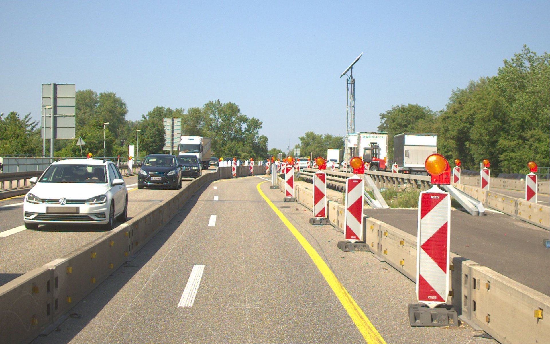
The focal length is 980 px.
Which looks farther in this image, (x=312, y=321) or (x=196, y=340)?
(x=312, y=321)

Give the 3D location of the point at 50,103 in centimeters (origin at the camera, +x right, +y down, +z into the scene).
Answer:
(-1583, -455, 6975)

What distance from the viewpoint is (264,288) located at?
1133 centimetres

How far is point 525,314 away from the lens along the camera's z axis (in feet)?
24.1

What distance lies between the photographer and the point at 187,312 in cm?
956

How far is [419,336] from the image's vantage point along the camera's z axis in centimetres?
856

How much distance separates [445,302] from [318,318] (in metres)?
1.19

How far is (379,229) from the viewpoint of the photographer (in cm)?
1599

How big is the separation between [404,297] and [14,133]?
68696 mm

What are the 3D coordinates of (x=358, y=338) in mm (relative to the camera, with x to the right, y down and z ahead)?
(727, 1430, 8330)

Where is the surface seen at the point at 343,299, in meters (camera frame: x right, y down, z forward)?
(0.75, 1.38, 10.44)

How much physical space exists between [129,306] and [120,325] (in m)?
1.07

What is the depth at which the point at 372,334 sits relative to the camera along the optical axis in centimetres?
848

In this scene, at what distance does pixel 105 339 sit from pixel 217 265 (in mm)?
5614

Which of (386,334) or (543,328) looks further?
(386,334)

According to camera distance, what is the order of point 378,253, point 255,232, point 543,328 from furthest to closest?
point 255,232 → point 378,253 → point 543,328

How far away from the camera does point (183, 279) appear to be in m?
12.0

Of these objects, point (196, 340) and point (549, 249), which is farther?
point (549, 249)

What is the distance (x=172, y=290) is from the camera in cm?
1111

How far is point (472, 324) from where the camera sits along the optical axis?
902cm

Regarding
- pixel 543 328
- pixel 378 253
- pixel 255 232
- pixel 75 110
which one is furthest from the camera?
pixel 75 110

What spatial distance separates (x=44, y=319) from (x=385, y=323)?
3.13 meters

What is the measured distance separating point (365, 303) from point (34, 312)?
3829 mm
